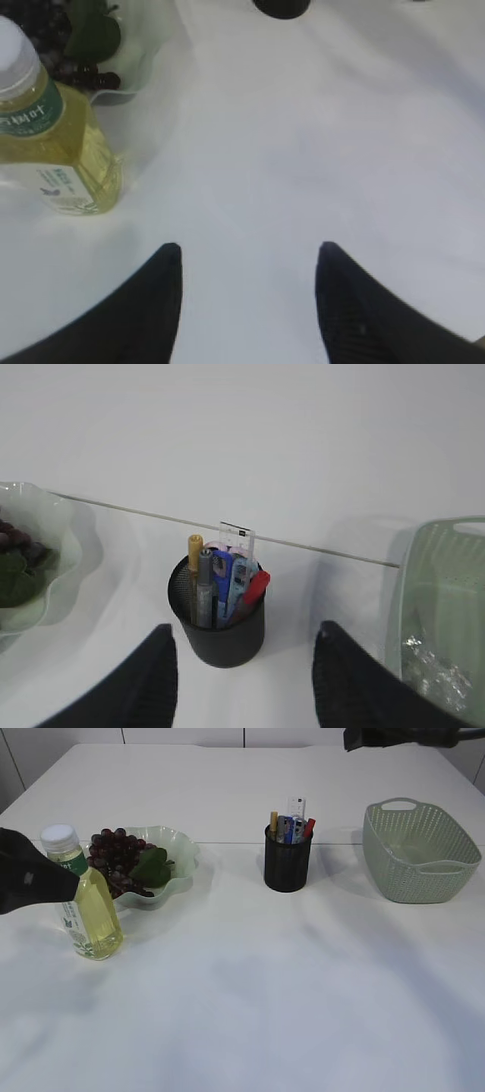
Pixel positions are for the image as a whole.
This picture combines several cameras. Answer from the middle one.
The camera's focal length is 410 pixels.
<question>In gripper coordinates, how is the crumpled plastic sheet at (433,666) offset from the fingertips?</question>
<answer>6.5 in right; 6.5 in down; 6.9 in forward</answer>
